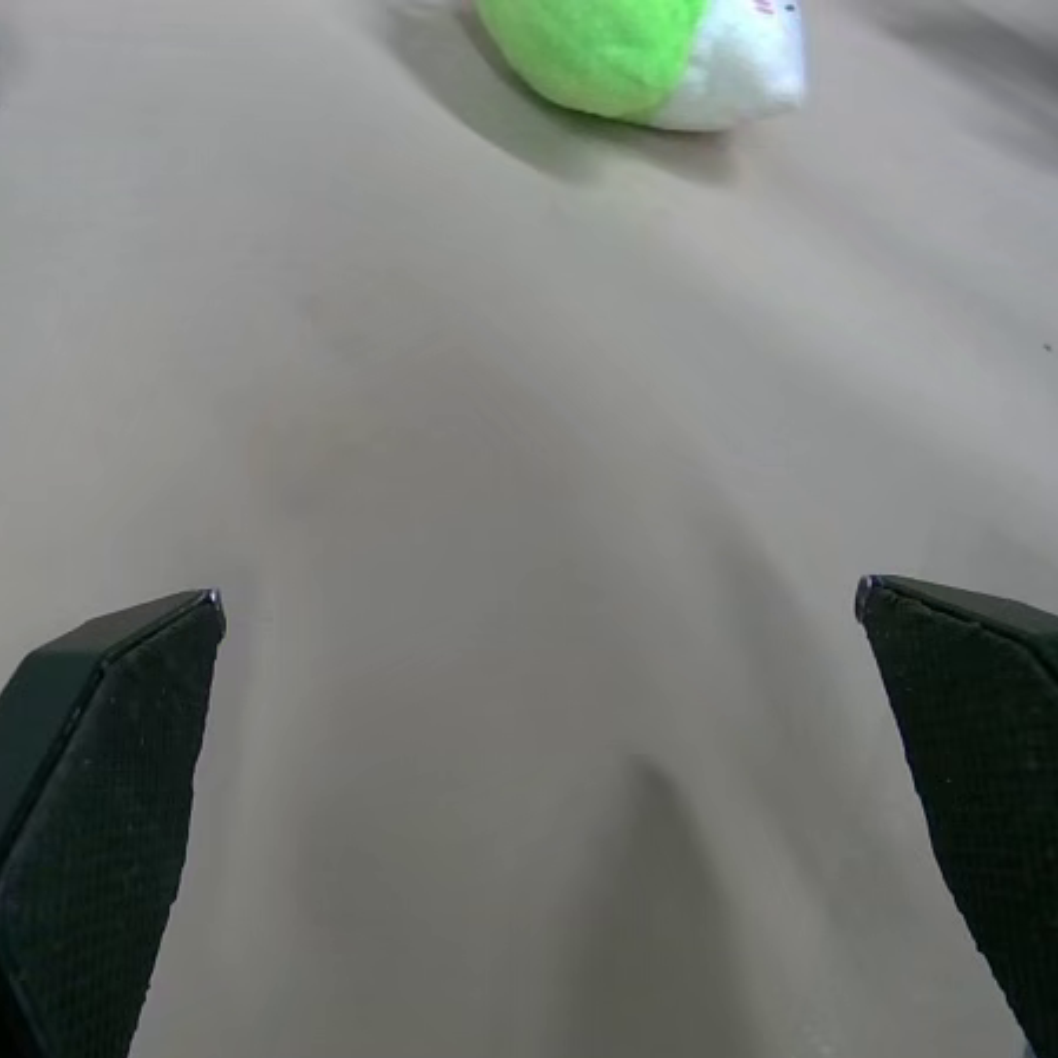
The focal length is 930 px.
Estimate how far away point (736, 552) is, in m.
0.155
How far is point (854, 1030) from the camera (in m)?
0.111
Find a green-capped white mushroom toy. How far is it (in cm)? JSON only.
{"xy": [668, 64], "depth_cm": 20.2}
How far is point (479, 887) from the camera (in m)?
0.111
